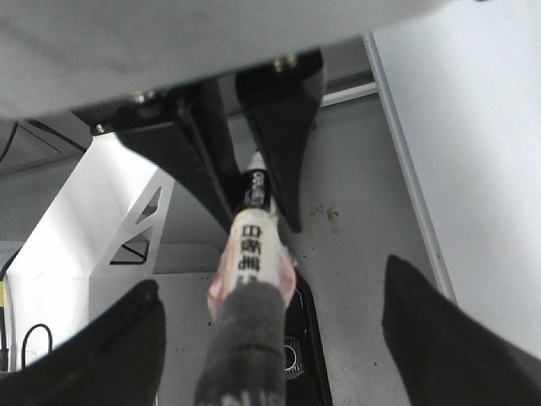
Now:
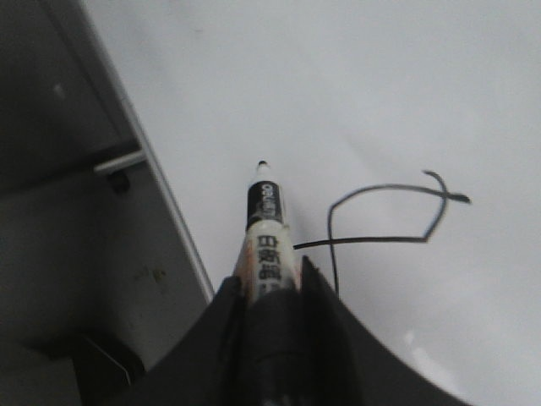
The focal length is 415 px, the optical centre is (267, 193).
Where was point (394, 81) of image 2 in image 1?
out of view
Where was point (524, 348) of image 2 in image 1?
out of view
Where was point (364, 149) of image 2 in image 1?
out of view
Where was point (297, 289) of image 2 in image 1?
on the gripper
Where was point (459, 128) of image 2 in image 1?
out of view
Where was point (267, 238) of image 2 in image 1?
moved
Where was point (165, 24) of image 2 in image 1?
out of view
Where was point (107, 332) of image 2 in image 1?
hidden
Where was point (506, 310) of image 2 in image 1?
out of view
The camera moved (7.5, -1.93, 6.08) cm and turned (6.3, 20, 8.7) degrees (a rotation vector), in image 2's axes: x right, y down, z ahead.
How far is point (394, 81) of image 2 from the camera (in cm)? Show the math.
Match in image 1: out of view, so can't triangulate
Estimated depth ≈ 23.4 cm
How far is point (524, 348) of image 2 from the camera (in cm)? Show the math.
Match in image 1: out of view, so can't triangulate
Estimated depth ≈ 19.8 cm
